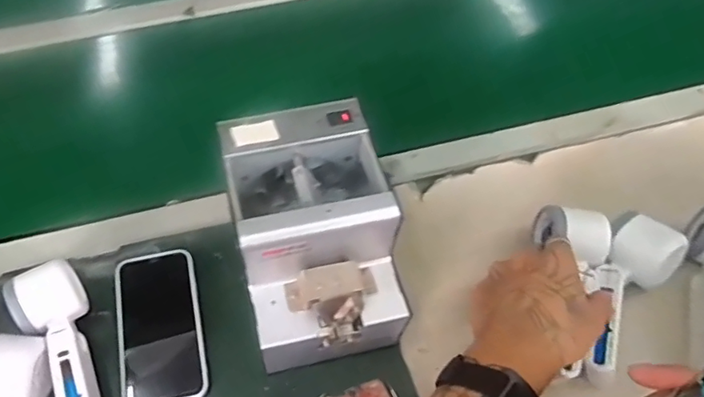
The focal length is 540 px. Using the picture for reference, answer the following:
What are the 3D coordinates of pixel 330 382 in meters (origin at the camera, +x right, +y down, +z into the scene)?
(-0.020, 0.162, 0.470)

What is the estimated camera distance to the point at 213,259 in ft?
1.70

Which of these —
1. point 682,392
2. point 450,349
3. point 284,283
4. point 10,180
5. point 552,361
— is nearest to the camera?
point 682,392

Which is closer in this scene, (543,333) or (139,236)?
(543,333)

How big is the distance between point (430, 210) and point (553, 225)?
118 mm

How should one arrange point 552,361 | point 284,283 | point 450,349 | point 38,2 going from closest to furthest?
point 552,361 < point 284,283 < point 450,349 < point 38,2

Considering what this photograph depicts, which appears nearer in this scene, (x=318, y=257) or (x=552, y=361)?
(x=552, y=361)

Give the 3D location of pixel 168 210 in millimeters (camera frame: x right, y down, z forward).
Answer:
(-188, 13, 533)

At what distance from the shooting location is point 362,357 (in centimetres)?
48.1

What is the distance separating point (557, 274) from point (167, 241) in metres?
0.35

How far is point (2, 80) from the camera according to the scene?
3.722ft

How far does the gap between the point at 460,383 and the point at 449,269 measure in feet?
0.64

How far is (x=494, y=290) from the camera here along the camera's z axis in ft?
1.46

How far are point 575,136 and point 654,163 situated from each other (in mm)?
87

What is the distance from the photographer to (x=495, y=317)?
42.1 centimetres

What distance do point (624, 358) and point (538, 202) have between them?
0.17 m

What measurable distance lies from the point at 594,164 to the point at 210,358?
17.79 inches

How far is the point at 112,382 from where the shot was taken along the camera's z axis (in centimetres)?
44.8

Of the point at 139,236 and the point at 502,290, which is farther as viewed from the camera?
the point at 139,236

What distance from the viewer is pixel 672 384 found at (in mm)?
309

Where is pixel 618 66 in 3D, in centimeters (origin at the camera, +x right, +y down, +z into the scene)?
(45.3, -22.5, 98.9)

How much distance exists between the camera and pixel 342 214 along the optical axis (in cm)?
39.9

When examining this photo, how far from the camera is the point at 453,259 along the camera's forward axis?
22.28 inches
